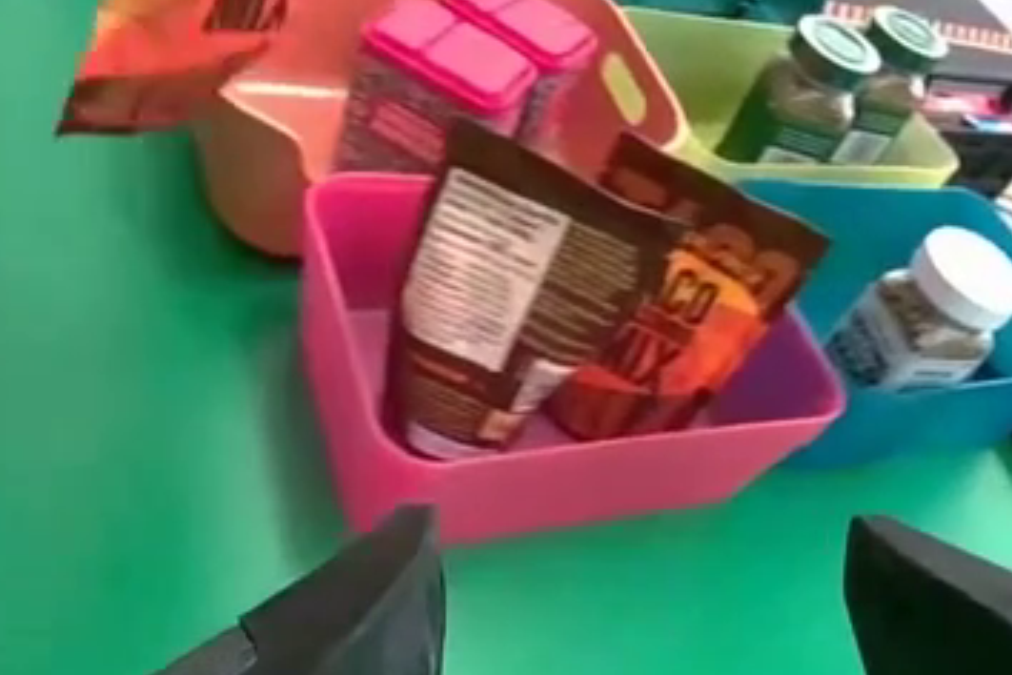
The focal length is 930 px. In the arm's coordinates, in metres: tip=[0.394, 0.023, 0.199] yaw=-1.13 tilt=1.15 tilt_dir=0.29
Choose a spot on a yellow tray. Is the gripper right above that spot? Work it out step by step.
Yellow tray: at (741, 132)
Where the gripper would land: below the image
Offset right in the image ≈ 0.127 m
Offset up in the image ≈ 0.376 m
Image right, in the arm's axes = (cos(yaw), sin(yaw)) = (cos(-1.13), sin(-1.13)) = (0.427, -0.904)
Image up, in the arm's axes = (-sin(yaw), cos(yaw)) = (0.904, 0.427)
Move = offset right · image right + offset up · image up = 0.127 · (0.427, -0.904) + 0.376 · (0.904, 0.427) = (0.394, 0.046) m
Target = tip + move = (0.394, 0.023) + (0.394, 0.046) = (0.788, 0.069) m
Distance to move = √(0.394² + 0.046²) = 0.397 m
Lined up (within 0.02 m)? 0.397 ≥ 0.02, so no
